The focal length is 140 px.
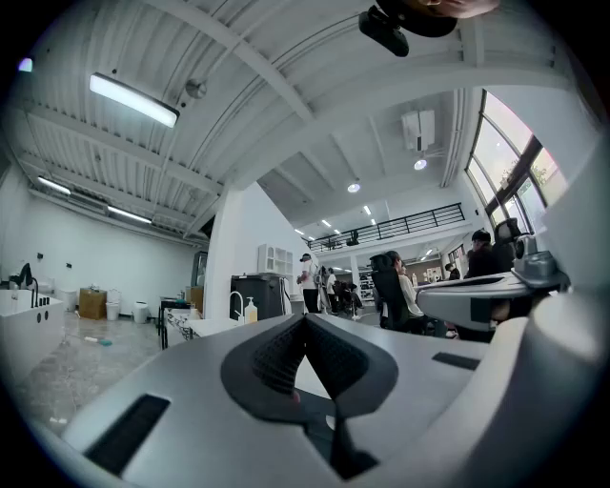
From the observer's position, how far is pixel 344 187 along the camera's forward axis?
24.030 ft

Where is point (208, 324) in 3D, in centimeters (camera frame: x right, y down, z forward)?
(-94.6, 79.9, 116.9)

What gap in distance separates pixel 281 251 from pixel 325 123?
2922 mm

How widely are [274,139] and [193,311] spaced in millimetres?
2349

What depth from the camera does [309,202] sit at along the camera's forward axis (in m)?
8.34

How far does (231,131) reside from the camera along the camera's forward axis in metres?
1.36

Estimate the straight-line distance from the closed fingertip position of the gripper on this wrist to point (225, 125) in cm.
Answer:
206.3

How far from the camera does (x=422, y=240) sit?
499.1 cm

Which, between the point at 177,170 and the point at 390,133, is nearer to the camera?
the point at 177,170

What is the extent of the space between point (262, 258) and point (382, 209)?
257.63 inches

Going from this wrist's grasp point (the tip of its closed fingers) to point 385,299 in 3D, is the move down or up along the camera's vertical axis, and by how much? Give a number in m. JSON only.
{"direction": "down", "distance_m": 0.543}

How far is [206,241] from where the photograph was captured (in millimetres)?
3984

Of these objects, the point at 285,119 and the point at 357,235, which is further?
the point at 357,235

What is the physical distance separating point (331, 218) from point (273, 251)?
549.6 cm

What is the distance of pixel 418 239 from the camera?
200.02 inches

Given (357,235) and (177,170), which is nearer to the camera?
(177,170)

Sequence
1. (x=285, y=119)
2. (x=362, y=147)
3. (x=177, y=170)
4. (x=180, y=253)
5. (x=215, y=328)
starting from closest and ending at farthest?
(x=215, y=328) < (x=285, y=119) < (x=177, y=170) < (x=180, y=253) < (x=362, y=147)

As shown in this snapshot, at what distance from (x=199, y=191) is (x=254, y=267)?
1905 mm

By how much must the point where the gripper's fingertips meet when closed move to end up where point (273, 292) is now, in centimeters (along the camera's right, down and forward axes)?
(-37.8, 52.6, 156.1)

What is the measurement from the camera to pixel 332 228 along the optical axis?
8.25 metres

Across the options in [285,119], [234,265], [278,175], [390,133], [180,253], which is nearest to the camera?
[285,119]

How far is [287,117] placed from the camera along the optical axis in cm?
130.0

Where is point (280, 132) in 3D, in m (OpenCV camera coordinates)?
(-0.262, -1.280, 1.388)

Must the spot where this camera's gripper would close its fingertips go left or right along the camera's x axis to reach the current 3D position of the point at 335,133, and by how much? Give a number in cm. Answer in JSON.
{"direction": "right", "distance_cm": 118.4}

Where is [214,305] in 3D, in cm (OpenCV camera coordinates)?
(-105.6, 73.1, 148.5)

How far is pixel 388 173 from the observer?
240.16 inches

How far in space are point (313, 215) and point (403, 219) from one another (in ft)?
15.22
